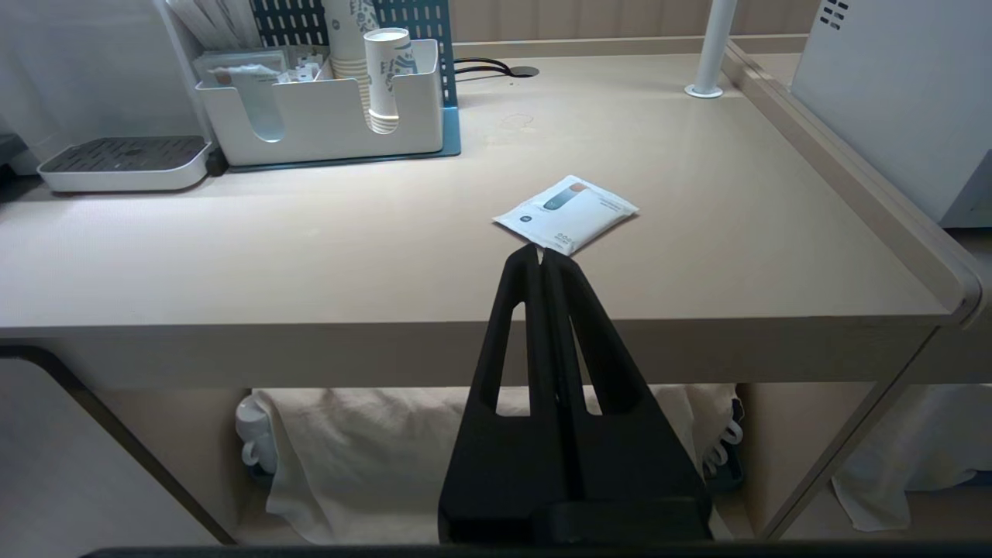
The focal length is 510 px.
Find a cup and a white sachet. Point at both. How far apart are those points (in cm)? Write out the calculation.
Cup: pixel (390, 59), depth ≈ 60.0 cm
White sachet: pixel (566, 215), depth ≈ 54.7 cm
Gap across the image ≈ 27.9 cm
Depth gap = 60.0 - 54.7 = 5.3 cm
Distance = √(gap across the image² + depth gap²) = √(27.9² + 5.3²) = 28.4 cm
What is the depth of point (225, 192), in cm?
62.3
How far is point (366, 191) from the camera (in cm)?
61.3
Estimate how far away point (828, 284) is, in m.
0.460
